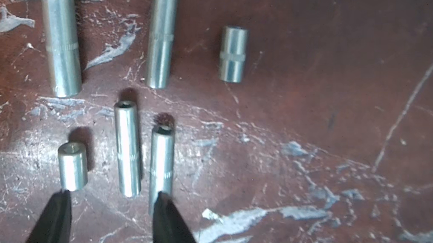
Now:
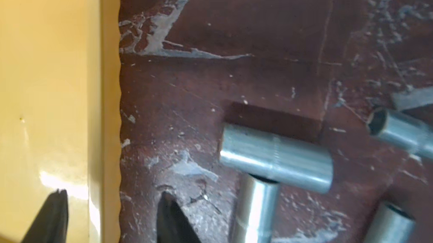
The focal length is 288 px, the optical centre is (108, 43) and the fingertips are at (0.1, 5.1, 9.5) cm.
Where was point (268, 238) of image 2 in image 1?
[72, 52]
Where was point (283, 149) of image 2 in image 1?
out of view
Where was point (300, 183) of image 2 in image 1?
out of view
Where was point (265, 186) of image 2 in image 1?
[53, 2]
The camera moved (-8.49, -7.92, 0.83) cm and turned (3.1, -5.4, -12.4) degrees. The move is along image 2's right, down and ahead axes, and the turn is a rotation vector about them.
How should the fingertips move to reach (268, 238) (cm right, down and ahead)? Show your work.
In image 1: (72, 52)
Lens distortion: small
Without the rotation = (72, 52) rotated by (-3.1, 5.4, 12.4) degrees = (96, 62)
Disparity in y = 62 − 238 = -176 px
Pixels from centre = 62 − 43 = 19 px
Depth = (focal length × move down − pixels from centre × move ahead) / disparity = (288 × (-7.92) − 19 × 0.83) / (-176) = (-2280.96 − 15.77) / (-176) = -2296.73 / (-176) = 13.0 cm
Right of the camera ≈ 7.2 cm
Down from the camera ≈ 8.2 cm
From the fingertips = (right, down, depth) − fingertips = (7.2, 8.2, 13.0) − (0.1, 5.1, 9.5) = (7.1, 3.1, 3.5) cm
Is that point where the fingertips would close? no
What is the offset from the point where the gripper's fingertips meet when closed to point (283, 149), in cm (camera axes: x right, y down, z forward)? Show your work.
In image 1: out of view, so can't triangulate
Depth by eye ≈ 13.3 cm
Right of the camera ≈ 8.1 cm
Down from the camera ≈ 4.6 cm
From the fingertips = (right, down, depth) − fingertips = (8.1, 4.6, 13.3) − (0.1, 5.1, 9.5) = (8.0, -0.5, 3.8) cm
Is that point where the fingertips would close? no
